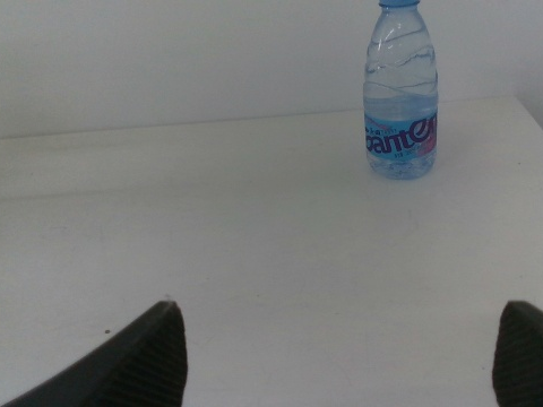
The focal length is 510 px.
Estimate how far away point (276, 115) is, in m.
0.626
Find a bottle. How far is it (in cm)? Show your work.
Position in the image: (399, 85)
Edges: (363, 89), (437, 89)
Size in the image = 437 - 363 = 74 px
Actual size ≈ 6.2 cm
Depth = focal length * actual size / size in the image = 510 * 6.2 / 74 = 42.7 cm
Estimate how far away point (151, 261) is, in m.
0.399
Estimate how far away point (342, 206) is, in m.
0.441
